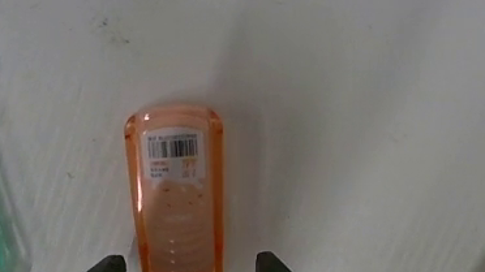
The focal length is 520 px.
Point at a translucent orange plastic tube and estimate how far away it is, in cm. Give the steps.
Position in the image: (177, 221)
Endpoints: (137, 240), (223, 240)
Size in the image = 223 - 137 = 86 px
True size: about 2.5 cm
Depth = focal length * true size / size in the image = 520 * 2.5 / 86 = 15.1 cm
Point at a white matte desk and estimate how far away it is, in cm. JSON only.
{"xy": [376, 26], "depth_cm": 14.5}
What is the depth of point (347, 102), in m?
0.150
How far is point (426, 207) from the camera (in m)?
0.161
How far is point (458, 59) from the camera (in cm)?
14.9
